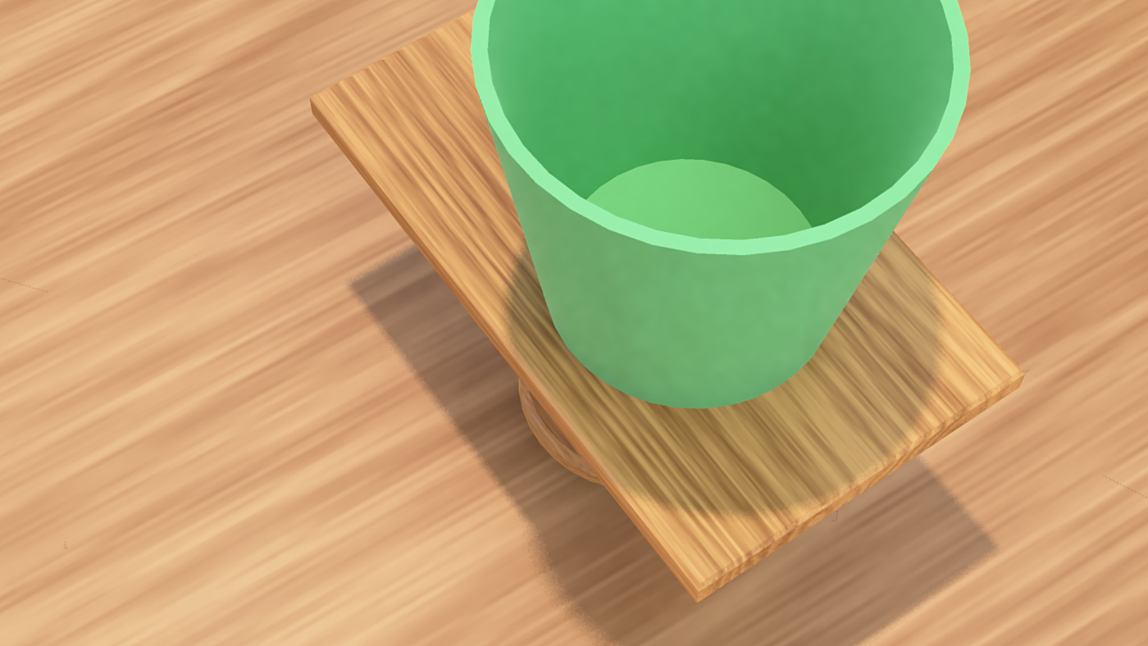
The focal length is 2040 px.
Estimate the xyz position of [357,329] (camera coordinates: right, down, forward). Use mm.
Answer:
(-55, 2, 513)

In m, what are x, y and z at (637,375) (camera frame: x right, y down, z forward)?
(0.013, 0.010, 0.409)

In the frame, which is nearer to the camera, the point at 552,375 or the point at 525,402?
the point at 552,375

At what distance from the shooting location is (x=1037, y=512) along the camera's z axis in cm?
49.0

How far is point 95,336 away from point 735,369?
7.38 inches

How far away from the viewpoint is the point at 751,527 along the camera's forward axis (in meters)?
0.408

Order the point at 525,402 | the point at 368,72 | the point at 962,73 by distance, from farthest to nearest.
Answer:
the point at 525,402 → the point at 368,72 → the point at 962,73

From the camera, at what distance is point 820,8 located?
15.91 inches

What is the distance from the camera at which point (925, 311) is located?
434mm

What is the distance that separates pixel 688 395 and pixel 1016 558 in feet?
0.380

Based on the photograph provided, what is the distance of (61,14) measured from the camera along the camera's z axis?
0.561 m

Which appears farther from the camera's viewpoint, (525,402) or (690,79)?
(525,402)

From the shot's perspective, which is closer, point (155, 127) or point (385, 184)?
point (385, 184)

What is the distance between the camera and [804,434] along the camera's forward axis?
1.374 ft

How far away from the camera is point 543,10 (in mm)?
392

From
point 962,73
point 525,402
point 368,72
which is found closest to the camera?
point 962,73

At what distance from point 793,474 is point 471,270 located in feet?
0.270

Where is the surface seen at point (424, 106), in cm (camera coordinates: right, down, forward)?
(-3.4, -4.9, 45.9)

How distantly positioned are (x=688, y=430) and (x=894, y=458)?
0.042 m

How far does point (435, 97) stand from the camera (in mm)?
460

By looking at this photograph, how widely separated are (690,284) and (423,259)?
0.176 m

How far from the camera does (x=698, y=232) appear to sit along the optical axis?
438mm

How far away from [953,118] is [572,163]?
98 millimetres
